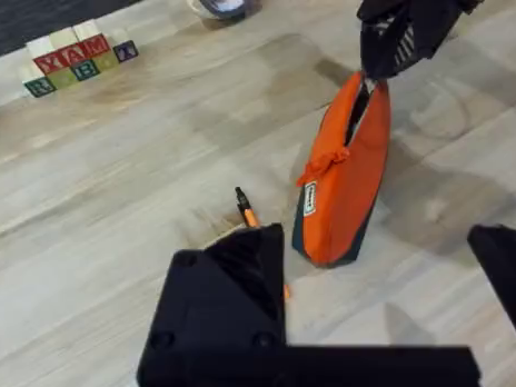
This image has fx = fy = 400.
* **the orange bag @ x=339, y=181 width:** 8.1 cm
